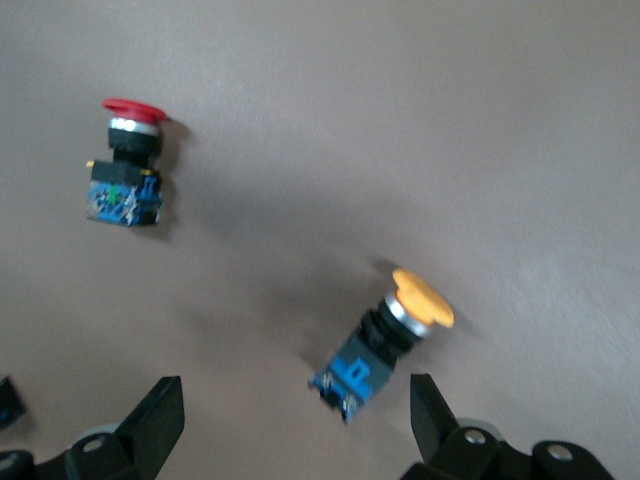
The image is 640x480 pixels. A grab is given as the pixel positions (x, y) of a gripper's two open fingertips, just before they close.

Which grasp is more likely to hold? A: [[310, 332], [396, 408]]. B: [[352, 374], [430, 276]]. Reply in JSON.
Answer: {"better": "A", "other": "finger_hits_object"}

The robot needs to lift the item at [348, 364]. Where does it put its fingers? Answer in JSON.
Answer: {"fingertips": [[344, 308], [417, 368]]}

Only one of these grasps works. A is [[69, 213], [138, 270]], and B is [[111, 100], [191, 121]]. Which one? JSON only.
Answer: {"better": "B", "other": "misses"}

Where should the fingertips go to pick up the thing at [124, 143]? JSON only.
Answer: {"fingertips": [[138, 234], [151, 103]]}

